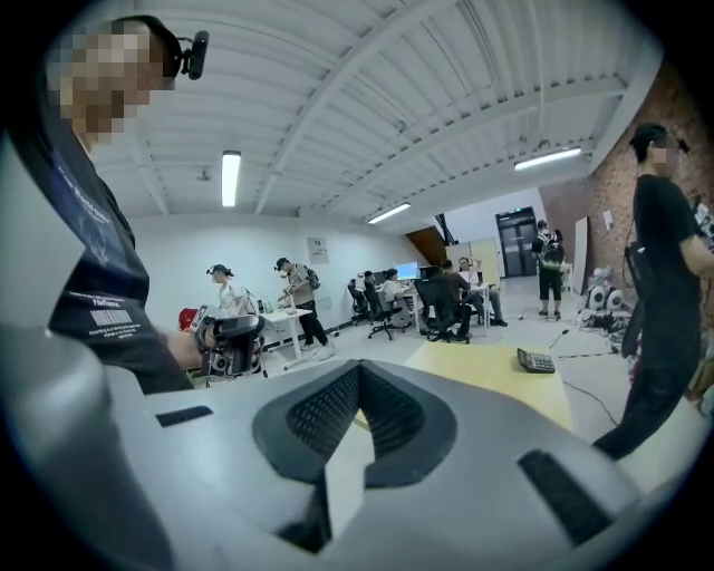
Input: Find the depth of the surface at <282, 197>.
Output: around 2.99 m
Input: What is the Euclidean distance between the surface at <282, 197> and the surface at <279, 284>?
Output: around 1.72 m
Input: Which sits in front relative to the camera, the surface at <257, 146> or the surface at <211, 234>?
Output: the surface at <257, 146>
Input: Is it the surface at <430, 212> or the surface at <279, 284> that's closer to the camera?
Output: the surface at <279, 284>
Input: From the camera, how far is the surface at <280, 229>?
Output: around 3.23 m
